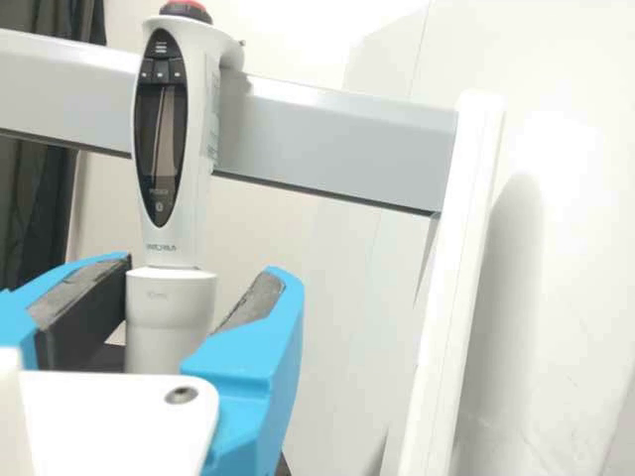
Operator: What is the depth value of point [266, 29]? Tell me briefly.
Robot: About 96.5 cm.
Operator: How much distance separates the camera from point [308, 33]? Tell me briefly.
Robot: Estimated at 95.5 cm.
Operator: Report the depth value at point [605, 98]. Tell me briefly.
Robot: Close to 19.4 cm.
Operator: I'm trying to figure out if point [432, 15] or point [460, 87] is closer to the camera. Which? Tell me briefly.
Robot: Point [460, 87].
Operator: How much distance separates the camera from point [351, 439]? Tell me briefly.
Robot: 33.6 cm.
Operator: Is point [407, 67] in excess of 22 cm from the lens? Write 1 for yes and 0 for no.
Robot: 1
